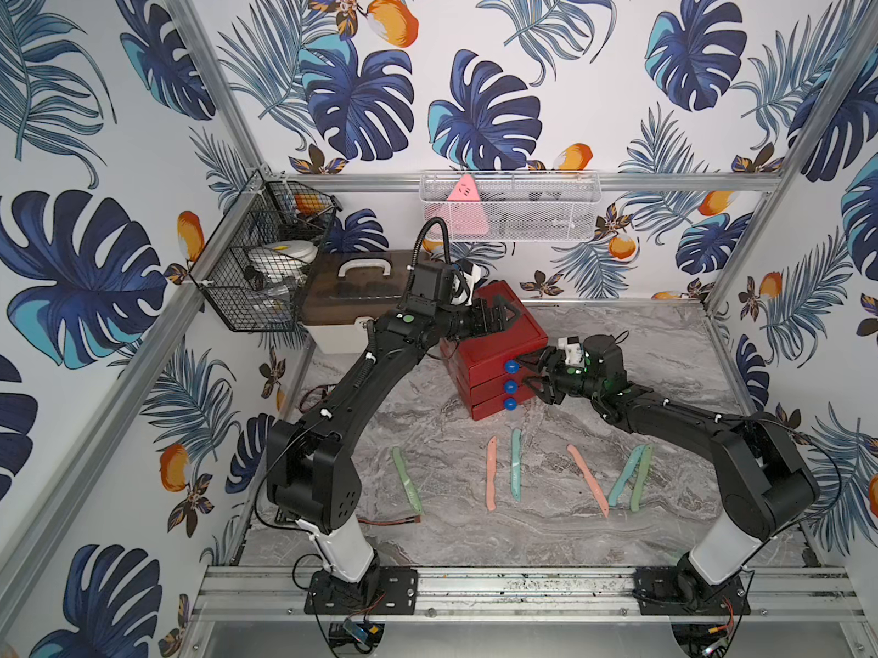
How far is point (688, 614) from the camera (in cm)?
73.4
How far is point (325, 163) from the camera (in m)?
0.935
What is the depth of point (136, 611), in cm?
62.3
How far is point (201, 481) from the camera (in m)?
0.769
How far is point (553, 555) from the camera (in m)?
0.806
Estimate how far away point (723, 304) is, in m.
1.222
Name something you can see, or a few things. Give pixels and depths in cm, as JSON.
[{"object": "white item in basket", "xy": [285, 261], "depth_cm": 81.7}, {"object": "aluminium front rail", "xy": [220, 593], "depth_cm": 77.5}, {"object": "pink triangle sign", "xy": [466, 192], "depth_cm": 90.1}, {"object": "black wire basket", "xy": [257, 274], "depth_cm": 84.0}, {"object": "red black cable", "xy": [416, 519], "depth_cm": 84.5}]
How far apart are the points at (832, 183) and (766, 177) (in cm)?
15.1
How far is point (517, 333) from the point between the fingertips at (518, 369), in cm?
7.6
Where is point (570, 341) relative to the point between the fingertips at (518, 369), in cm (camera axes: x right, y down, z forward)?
11.3, -5.9, 1.0
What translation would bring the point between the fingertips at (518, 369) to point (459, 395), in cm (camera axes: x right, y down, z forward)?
-14.1, 7.3, 15.3
